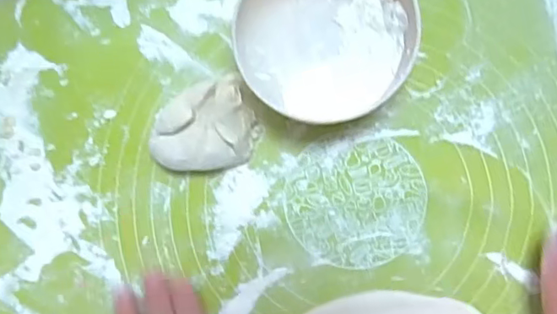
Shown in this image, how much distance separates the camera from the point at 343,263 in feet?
1.273

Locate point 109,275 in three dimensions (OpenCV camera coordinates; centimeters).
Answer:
(-11.9, 8.4, 38.8)

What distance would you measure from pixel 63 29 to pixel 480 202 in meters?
0.311

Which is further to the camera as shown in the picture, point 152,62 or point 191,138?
point 152,62

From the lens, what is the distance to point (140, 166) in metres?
0.396

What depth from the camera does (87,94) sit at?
0.399 metres

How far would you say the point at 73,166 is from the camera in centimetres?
39.6

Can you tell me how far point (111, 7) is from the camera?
1.314 feet

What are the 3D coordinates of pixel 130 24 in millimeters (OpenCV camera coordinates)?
(-107, -95, 402)

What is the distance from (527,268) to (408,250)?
7.5 cm

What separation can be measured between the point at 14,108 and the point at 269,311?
23.3 centimetres

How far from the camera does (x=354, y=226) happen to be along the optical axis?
389 millimetres

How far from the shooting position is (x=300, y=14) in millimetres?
393

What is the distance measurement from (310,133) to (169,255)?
0.130 m

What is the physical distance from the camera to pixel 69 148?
1.302 ft

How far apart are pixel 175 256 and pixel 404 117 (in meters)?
0.184

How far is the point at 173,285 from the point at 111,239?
0.065 meters

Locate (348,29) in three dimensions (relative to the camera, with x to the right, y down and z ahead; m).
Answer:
(0.046, -0.085, 0.391)

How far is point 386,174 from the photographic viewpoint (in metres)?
0.392
